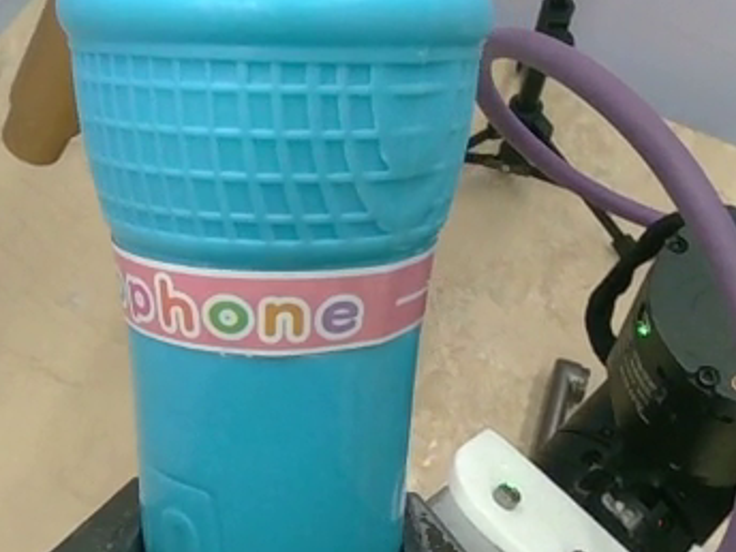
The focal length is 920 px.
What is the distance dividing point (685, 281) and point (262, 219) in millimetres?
161

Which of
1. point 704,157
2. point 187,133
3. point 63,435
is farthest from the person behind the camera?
point 704,157

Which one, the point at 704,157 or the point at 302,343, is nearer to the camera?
the point at 302,343

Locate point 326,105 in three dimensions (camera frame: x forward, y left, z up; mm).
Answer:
(84, 4, 15)

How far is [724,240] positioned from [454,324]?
0.444 m

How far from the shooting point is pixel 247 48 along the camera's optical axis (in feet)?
0.266

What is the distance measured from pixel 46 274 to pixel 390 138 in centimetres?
56.4

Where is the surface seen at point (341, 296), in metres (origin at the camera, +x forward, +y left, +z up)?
(0.093, 0.003, -0.002)

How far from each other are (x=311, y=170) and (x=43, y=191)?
1.973ft

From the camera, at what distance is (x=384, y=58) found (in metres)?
0.084

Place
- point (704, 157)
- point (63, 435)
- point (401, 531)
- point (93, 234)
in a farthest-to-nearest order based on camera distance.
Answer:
point (704, 157) > point (93, 234) > point (63, 435) > point (401, 531)

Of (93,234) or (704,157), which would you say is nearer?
(93,234)

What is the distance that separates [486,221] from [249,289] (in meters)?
0.574

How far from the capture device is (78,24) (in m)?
0.088

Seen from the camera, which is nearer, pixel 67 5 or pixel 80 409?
pixel 67 5

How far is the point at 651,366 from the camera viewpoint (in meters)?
0.225

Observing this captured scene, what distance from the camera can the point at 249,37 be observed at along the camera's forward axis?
0.080 m

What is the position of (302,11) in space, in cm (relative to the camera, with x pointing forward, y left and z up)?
(7.9, 0.6, 2.2)

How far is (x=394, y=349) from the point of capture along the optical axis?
101mm

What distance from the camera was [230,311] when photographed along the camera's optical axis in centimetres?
9.2

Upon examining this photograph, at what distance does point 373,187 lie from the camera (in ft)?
0.292

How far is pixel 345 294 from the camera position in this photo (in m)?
0.093

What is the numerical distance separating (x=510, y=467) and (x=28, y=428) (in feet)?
1.407
